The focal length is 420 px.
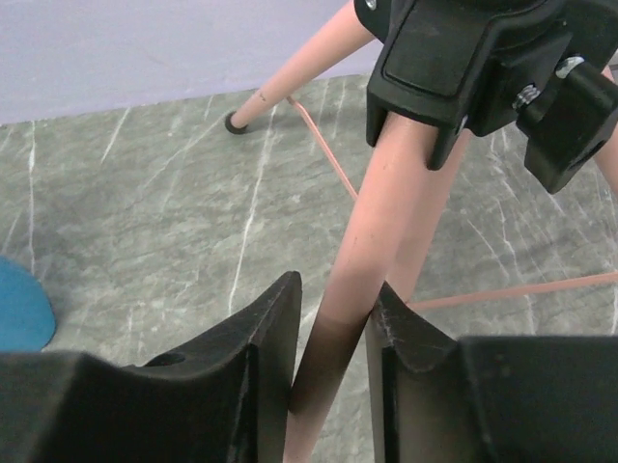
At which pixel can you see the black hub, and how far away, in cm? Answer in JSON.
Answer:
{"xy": [472, 58], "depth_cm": 9.7}

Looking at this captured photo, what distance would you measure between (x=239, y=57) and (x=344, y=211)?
178 millimetres

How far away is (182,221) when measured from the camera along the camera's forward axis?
14.24 inches

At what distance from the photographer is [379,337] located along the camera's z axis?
8.8 cm

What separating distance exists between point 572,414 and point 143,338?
1.087 ft

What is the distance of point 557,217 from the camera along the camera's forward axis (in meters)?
0.325

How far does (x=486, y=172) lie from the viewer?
350 millimetres

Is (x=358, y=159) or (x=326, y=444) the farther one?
(x=358, y=159)

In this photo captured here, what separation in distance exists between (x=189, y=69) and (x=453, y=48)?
35.4cm

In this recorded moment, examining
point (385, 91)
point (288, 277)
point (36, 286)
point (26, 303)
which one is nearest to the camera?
point (385, 91)

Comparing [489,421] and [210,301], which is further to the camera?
[210,301]

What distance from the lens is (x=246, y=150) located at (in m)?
0.387

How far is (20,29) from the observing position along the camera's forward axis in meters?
0.357

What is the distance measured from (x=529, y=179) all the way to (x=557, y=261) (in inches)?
2.99

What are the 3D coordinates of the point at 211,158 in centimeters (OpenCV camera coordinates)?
(-8.7, -6.6, 38.7)

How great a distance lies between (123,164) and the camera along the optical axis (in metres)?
0.394

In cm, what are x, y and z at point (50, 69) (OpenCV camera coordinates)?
(-22.7, -14.3, 39.0)

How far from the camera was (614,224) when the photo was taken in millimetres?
316
